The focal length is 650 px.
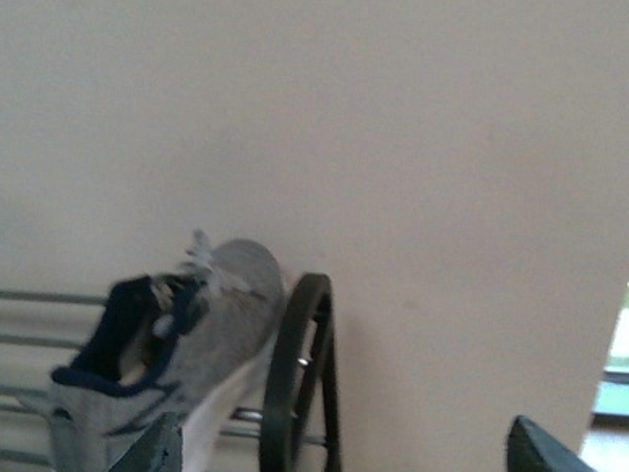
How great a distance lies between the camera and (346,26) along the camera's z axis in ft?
1.494

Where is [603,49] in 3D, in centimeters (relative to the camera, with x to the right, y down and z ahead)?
(19.0, -12.2, 44.0)

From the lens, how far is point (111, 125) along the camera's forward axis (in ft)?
1.708

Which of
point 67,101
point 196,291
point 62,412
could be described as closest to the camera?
point 62,412

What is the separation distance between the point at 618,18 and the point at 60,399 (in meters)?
0.404

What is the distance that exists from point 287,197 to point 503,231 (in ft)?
0.571

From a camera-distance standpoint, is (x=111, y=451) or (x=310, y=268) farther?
(x=310, y=268)

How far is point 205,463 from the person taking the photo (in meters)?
0.391

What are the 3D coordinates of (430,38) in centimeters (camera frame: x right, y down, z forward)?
(7.8, -13.3, 45.1)

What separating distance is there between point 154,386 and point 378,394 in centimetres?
33.5

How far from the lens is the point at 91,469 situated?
0.325 metres

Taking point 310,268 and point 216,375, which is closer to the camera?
point 216,375

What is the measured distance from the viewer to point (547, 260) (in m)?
0.528

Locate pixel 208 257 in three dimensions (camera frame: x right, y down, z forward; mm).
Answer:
(-70, 14, 424)

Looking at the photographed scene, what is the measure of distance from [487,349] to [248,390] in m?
0.248

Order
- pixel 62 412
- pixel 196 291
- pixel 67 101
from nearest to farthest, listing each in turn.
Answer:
pixel 62 412 < pixel 196 291 < pixel 67 101

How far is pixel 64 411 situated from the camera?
0.305 m

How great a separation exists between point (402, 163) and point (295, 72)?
105 millimetres

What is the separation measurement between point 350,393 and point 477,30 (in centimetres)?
35.7

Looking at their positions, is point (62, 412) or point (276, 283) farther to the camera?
point (276, 283)

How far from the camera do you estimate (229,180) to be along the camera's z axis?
0.530 meters

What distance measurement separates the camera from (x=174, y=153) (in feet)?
1.720

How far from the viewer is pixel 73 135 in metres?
0.530
